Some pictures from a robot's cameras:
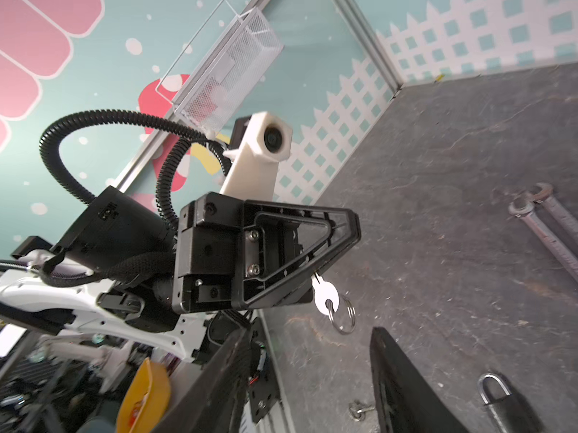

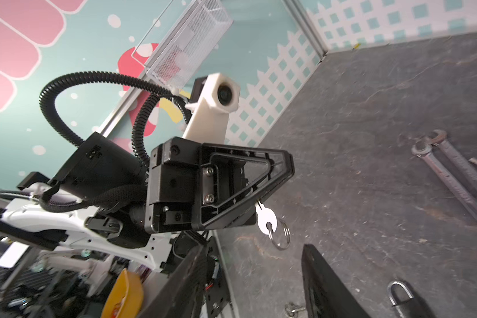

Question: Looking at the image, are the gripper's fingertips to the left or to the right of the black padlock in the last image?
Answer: left

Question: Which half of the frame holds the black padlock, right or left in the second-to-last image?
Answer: right

